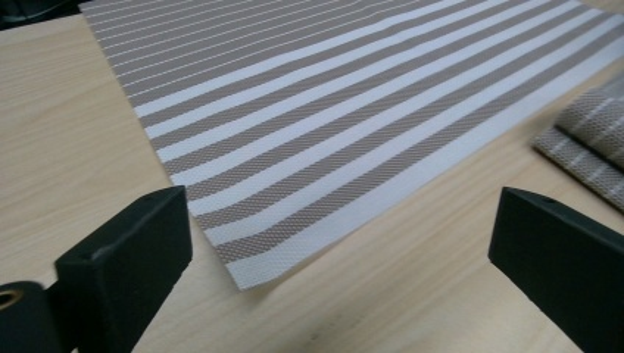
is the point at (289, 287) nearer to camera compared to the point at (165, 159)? yes
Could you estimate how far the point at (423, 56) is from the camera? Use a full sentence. Looking through the camera, the point at (423, 56) is about 10.6 in away.
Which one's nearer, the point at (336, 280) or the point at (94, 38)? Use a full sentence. Depth-wise, of the point at (336, 280) and the point at (94, 38), the nearer is the point at (336, 280).
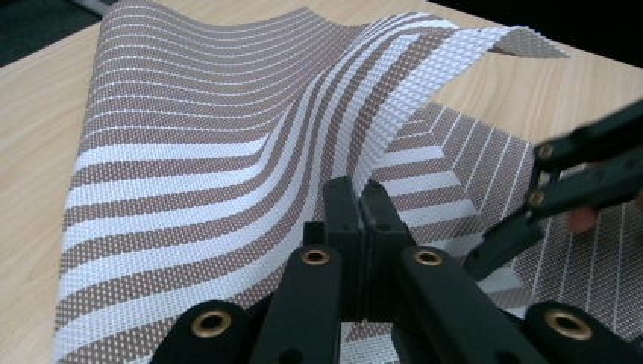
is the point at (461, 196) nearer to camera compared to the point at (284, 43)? yes
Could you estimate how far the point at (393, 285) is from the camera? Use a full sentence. Looking through the camera, the point at (393, 285) is about 3.1 in away.
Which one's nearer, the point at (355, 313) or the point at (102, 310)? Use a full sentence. Depth-wise, of the point at (355, 313) and the point at (102, 310), the nearer is the point at (355, 313).
